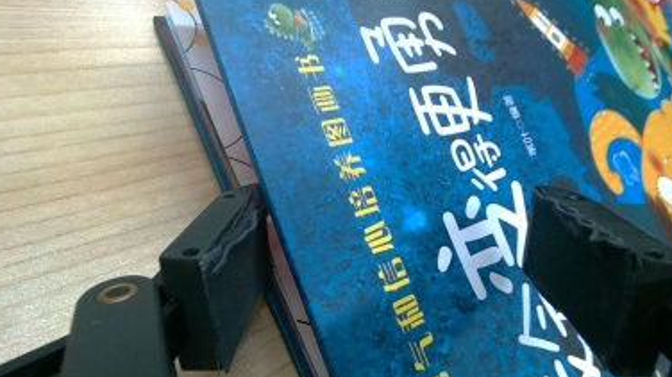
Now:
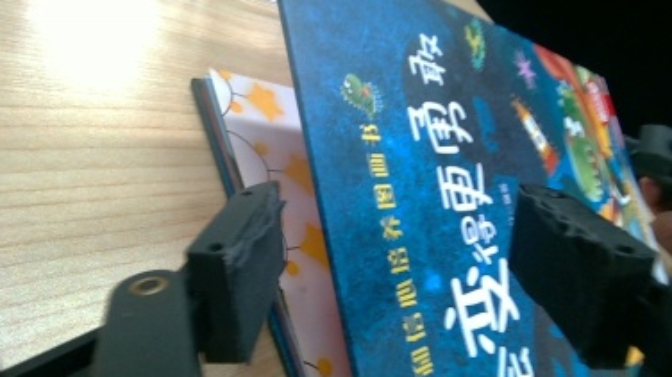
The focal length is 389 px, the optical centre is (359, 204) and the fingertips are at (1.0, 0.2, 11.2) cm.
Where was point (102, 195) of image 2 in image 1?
[36, 145]
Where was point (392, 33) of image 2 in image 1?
out of view
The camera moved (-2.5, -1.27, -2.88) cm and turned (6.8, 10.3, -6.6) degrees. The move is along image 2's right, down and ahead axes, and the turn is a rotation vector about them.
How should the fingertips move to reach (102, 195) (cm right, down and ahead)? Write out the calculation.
In image 1: (36, 145)
Lens distortion: small
Corrected for the turn = (36, 145) rotated by (-6.8, -10.3, 6.6) degrees = (-88, 138)
Shift in x = -88 - 102 = -190 px
Pixels from centre = -88 - 359 = -447 px
Depth = (focal length * move right - pixels from centre * move ahead) / shift = (389 * (-2.5) - (-447) * (-2.88)) / (-190) = (-972.5 - 1287.36) / (-190) = -2259.86 / (-190) = 11.9 cm
Right of the camera = (x - centre x) * depth / focal length = (102 - 359) * 11.9 / 389 = -7.9 cm
Down from the camera = (y - centre y) * depth / focal length = (195 - 204) * 11.9 / 389 = -0.3 cm
Offset = (right, down, depth) - fingertips = (-7.9, -0.3, 11.9) - (1.0, 0.2, 11.2) = (-8.9, -0.5, 0.7) cm
Between the fingers? no
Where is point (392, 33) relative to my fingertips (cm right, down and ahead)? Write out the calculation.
In image 1: out of view, so can't triangulate
Depth by eye: about 15.0 cm
Right of the camera = (x - centre x) * depth / focal length = (392 - 359) * 15.0 / 389 = 1.3 cm
Down from the camera = (y - centre y) * depth / focal length = (33 - 204) * 15.0 / 389 = -6.6 cm
Offset = (right, down, depth) - fingertips = (1.3, -6.6, 15.0) - (1.0, 0.2, 11.2) = (0.3, -6.8, 3.8) cm
Between the fingers? no
